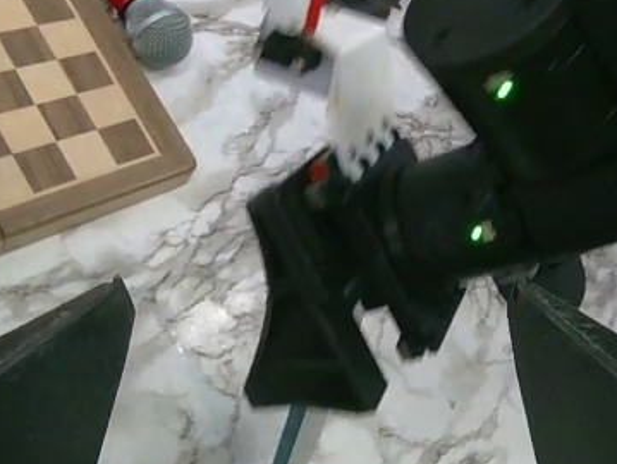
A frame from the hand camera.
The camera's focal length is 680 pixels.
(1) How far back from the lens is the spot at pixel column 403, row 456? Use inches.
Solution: It's roughly 20.0 inches from the lens.
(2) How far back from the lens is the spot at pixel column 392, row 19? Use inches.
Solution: It's roughly 28.0 inches from the lens.
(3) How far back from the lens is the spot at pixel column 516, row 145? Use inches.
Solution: It's roughly 8.1 inches from the lens.
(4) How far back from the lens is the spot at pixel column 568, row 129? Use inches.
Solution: It's roughly 7.9 inches from the lens.
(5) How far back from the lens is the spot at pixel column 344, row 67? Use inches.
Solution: It's roughly 10.2 inches from the lens.
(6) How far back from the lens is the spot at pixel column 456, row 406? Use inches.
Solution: It's roughly 21.5 inches from the lens.
